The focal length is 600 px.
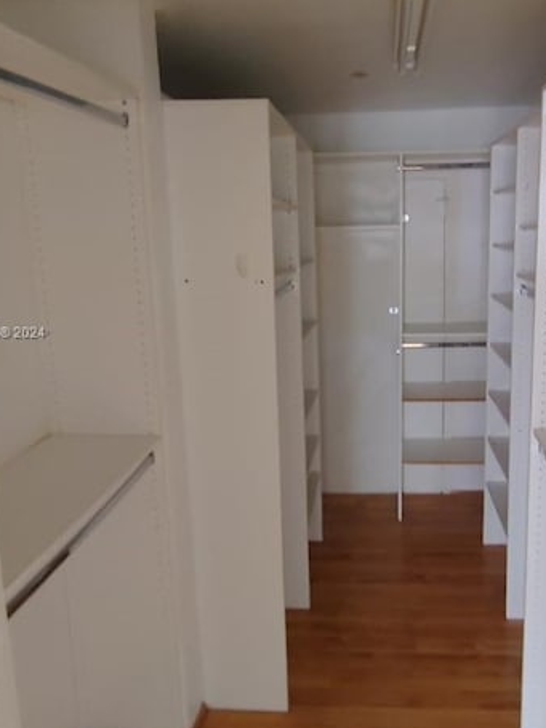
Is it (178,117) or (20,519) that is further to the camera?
(178,117)

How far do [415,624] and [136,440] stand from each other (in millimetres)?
1667

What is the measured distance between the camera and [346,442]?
4.02 meters

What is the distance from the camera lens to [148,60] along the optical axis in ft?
5.99

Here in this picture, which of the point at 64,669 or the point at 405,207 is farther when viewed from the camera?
the point at 405,207

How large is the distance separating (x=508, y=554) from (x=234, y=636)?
128 centimetres

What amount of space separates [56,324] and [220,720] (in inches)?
62.7

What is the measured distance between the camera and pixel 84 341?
1979 mm

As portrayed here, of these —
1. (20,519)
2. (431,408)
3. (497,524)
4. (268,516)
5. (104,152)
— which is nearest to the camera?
(20,519)

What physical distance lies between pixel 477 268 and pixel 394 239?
0.57 metres

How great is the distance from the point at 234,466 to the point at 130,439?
15.5 inches

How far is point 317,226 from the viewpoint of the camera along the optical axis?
12.2 feet

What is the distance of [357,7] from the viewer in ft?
5.81

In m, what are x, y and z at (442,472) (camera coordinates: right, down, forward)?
(1.16, 0.73, 3.97)

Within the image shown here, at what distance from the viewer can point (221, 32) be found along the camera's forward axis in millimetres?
2072

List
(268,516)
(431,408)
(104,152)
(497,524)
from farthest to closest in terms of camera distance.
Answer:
(431,408), (497,524), (268,516), (104,152)

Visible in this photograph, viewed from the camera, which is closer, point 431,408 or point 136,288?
point 136,288

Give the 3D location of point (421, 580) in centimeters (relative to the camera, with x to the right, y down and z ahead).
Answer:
(79, 112, 309)

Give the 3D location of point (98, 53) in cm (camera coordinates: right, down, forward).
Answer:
(-51, -93, 181)

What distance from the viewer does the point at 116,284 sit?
191 centimetres

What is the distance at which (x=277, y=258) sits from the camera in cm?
243

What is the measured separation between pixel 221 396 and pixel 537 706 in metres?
1.57

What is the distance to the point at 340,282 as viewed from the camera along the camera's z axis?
3772mm
